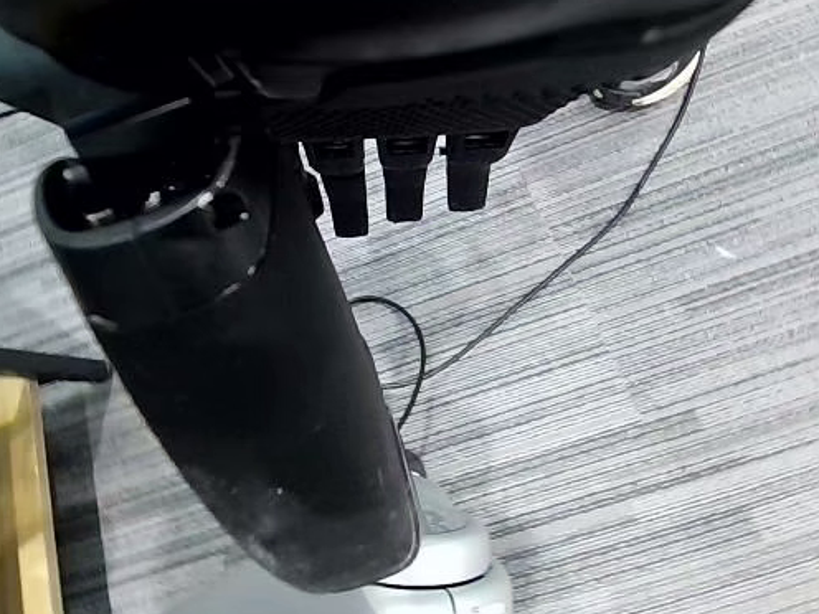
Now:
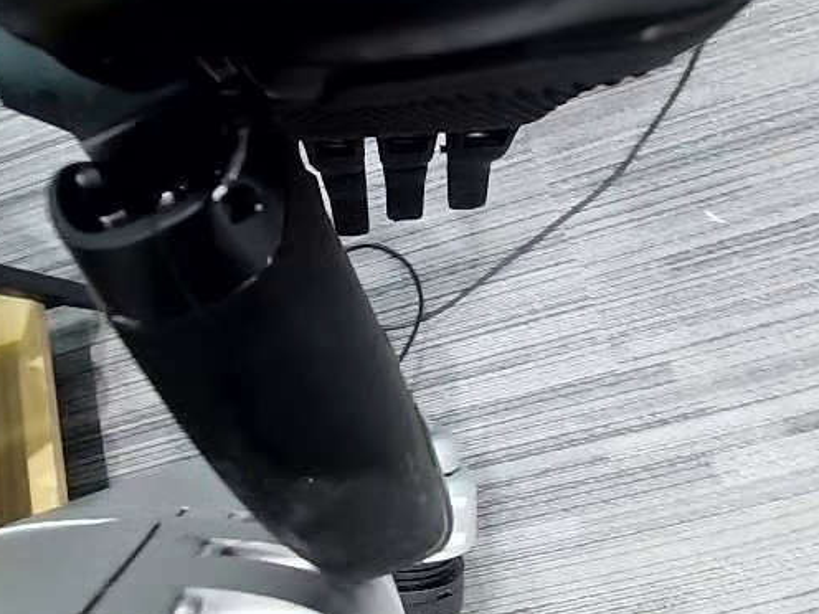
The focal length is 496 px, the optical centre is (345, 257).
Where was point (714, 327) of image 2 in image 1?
[738, 369]
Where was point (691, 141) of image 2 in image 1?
[693, 176]
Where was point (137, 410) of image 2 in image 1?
[136, 487]
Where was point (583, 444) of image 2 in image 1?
[611, 505]
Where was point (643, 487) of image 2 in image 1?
[678, 550]
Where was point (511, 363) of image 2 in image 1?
[526, 419]
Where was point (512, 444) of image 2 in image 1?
[535, 508]
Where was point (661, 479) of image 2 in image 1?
[697, 539]
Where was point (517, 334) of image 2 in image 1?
[531, 386]
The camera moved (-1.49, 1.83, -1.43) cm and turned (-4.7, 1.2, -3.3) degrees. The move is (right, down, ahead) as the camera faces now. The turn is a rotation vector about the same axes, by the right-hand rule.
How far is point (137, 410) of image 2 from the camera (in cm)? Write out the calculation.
Match in image 1: (136, 487)
Lens distortion: small
With the camera's turn undone = (136, 487) rotated by (4.7, -1.2, 3.3) degrees = (119, 429)
Parallax in y = 429 - 410 = 19 px
Pixels from centre = 429 - 257 = 172 px
Depth = (focal length * move down - pixels from centre * move ahead) / parallax = (496 * 1.83 - 172 * (-1.43)) / 19 = (907.68 - (-245.96)) / 19 = 1153.64 / 19 = 60.7 cm
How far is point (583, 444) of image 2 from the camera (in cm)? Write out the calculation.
Match in image 1: (611, 505)
Lens distortion: small
With the camera's turn undone = (611, 505) rotated by (4.7, -1.2, 3.3) degrees = (575, 467)
Parallax in y = 467 - 444 = 23 px
Pixels from centre = 467 - 257 = 210 px
Depth = (focal length * move down - pixels from centre * move ahead) / parallax = (496 * 1.83 - 210 * (-1.43)) / 23 = (907.68 - (-300.3)) / 23 = 1207.98 / 23 = 52.5 cm
